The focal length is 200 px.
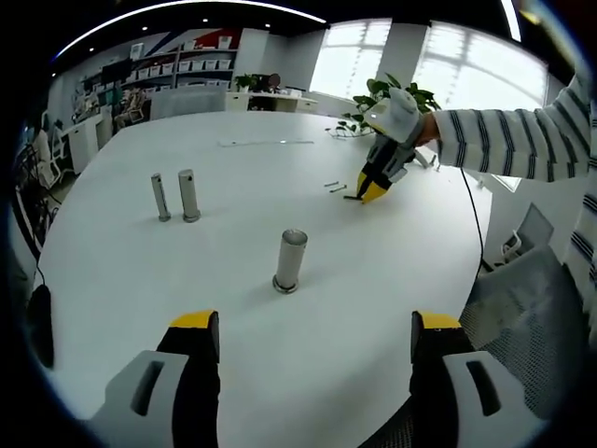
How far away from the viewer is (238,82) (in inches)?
93.67

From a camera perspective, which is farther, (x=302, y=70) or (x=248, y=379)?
(x=302, y=70)

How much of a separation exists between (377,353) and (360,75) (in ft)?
11.960

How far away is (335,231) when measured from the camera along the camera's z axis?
0.273m

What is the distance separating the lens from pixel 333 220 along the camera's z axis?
0.290 metres

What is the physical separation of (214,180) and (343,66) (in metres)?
3.778

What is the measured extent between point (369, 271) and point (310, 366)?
5.31 inches

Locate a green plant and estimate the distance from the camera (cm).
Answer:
(377, 86), 66.8 cm

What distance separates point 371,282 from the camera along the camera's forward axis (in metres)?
0.215

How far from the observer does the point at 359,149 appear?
2.178 ft

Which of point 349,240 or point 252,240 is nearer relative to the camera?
point 252,240

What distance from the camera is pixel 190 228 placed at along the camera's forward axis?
21.3cm

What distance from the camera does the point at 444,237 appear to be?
0.338 meters

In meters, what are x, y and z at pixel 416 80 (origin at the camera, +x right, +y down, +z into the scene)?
(1.385, -1.947, 1.782)

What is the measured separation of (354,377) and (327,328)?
5.4 centimetres

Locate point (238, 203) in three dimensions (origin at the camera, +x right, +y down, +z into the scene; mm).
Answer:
(-107, -35, 271)

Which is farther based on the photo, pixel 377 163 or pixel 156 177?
pixel 377 163

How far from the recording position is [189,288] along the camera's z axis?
0.156m
